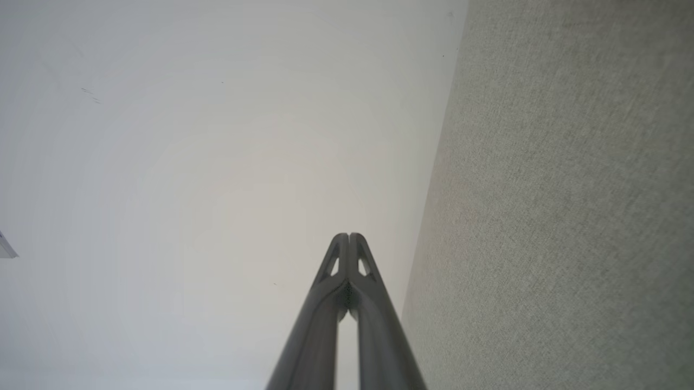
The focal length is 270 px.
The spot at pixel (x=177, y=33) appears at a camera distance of 40.4 cm.
